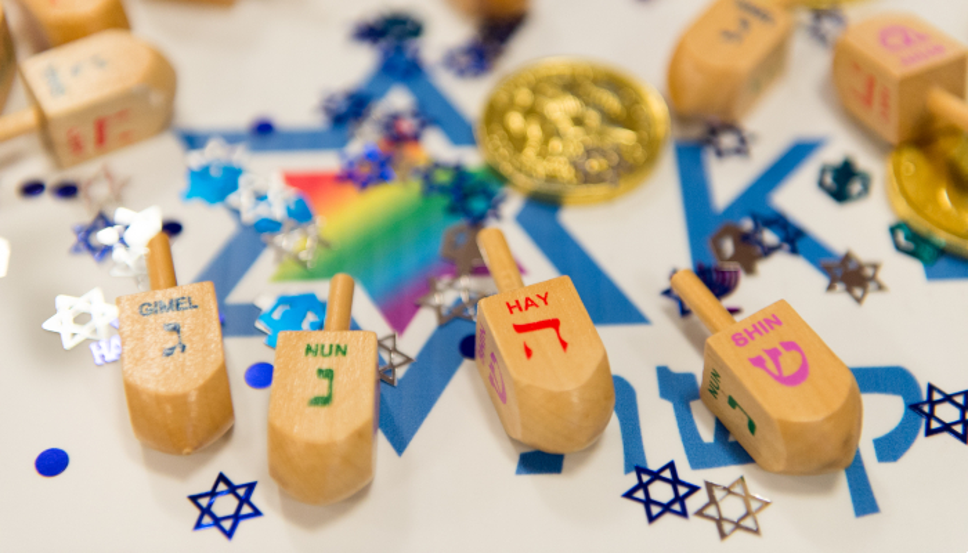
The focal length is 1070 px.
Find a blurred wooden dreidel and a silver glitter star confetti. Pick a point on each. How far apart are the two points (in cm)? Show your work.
Blurred wooden dreidel: at (324, 407), depth ~ 17.5 cm
Silver glitter star confetti: at (82, 308), depth ~ 20.3 cm
Difference in the image plane ~ 5.2 cm
Depth difference = 20.3 - 17.5 = 2.8 cm
Straight-line distance = sqrt(difference in the image plane**2 + depth difference**2) = sqrt(5.2**2 + 2.8**2) = 5.9 cm
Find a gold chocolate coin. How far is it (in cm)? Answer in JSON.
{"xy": [573, 130], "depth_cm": 23.1}
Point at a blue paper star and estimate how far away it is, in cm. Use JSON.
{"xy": [237, 513], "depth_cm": 18.3}
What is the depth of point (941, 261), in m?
0.21
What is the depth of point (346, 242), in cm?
21.8
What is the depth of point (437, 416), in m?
0.19
